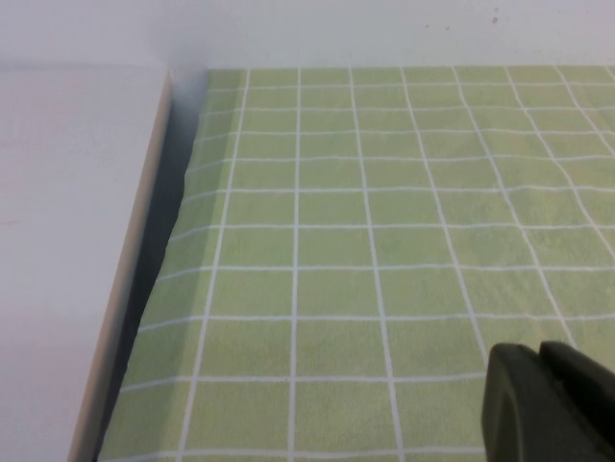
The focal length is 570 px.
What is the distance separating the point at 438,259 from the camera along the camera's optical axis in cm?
36.1

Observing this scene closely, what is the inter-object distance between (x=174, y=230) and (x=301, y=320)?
124 mm

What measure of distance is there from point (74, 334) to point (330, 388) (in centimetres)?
14.6

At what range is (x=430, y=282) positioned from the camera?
0.34 metres

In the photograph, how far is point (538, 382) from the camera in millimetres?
90

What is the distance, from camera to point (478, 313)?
0.33 metres

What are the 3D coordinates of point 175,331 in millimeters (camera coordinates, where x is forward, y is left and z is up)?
(318, 74, -54)

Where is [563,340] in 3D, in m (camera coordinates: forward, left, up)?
(0.308, -0.135, -0.057)

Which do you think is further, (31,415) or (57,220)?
(57,220)

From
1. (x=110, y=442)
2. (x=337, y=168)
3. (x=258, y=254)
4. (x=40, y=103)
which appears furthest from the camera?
(x=40, y=103)

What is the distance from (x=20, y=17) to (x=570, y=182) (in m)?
0.52

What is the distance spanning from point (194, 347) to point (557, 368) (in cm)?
24.0

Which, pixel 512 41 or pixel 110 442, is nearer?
pixel 110 442

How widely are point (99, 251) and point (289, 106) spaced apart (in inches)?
9.12

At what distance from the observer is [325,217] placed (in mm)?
398

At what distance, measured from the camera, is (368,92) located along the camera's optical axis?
0.54 meters

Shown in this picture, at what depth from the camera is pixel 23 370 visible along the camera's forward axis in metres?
0.30

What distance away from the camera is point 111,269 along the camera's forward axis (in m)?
0.36

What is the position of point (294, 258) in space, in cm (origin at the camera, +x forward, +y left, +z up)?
(36.4, 0.9, -1.6)

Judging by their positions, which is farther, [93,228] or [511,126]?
[511,126]

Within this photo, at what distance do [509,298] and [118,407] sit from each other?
219 mm

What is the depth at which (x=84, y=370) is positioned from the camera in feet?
0.99

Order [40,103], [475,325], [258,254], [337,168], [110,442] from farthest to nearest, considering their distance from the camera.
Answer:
1. [40,103]
2. [337,168]
3. [258,254]
4. [475,325]
5. [110,442]
